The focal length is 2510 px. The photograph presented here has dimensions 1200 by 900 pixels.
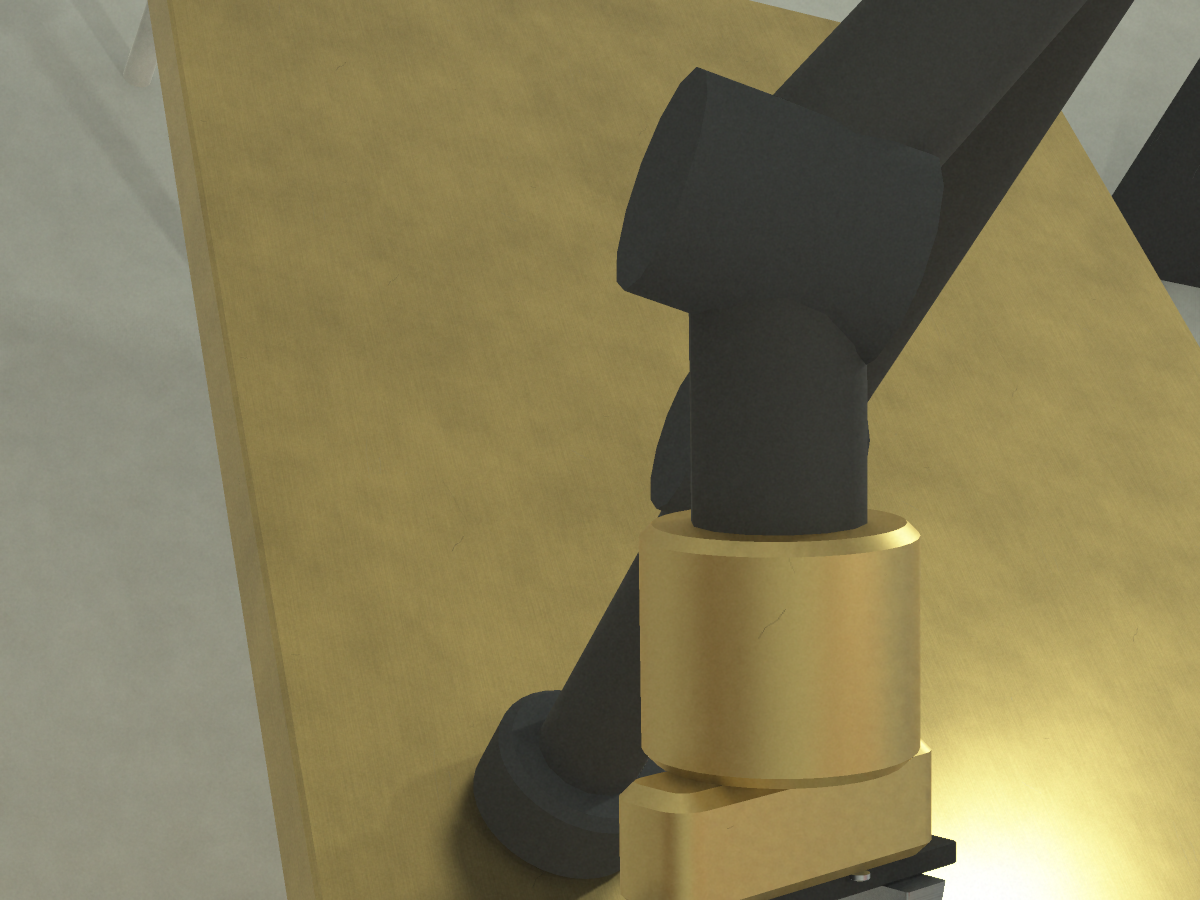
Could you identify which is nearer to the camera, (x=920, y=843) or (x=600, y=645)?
(x=920, y=843)

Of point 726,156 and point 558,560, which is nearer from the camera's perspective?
point 726,156

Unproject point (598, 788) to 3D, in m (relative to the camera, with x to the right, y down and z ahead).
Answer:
(-0.001, 0.125, 0.928)

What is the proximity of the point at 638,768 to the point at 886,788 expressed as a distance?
0.339m

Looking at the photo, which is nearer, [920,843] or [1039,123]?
[920,843]

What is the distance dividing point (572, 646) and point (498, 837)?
0.124m

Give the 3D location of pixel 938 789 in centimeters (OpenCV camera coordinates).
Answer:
(14.4, 14.4, 106.3)

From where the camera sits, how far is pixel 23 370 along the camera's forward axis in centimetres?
210.5

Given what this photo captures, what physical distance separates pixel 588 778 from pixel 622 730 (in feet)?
0.093

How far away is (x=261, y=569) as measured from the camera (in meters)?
1.005

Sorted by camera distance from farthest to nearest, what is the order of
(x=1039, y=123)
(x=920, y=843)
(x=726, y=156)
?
(x=1039, y=123) > (x=920, y=843) > (x=726, y=156)

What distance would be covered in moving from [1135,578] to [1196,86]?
1.750 meters

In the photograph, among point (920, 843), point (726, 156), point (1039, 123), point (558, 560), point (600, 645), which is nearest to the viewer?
point (726, 156)

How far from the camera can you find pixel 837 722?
557mm

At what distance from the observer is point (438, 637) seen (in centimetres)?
101.2

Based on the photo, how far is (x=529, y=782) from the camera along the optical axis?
3.026ft

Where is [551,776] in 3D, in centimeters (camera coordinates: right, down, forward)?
(-1.8, 12.1, 92.8)

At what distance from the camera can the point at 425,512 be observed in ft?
3.501

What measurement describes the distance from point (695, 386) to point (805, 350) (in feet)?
0.095

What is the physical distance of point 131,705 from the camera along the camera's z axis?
187.4 cm

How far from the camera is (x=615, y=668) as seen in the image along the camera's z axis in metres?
0.896

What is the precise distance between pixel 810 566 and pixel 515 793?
394 millimetres

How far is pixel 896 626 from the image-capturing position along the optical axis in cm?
56.5
